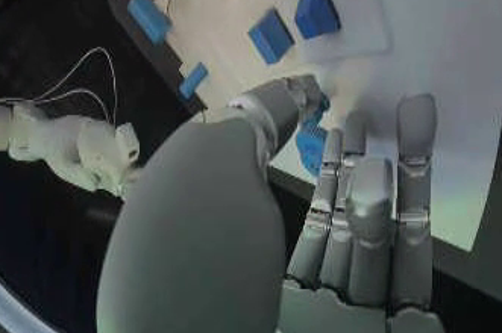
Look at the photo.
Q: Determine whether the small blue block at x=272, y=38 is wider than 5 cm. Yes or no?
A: No.
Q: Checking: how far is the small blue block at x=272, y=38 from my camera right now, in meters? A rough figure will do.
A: 0.11
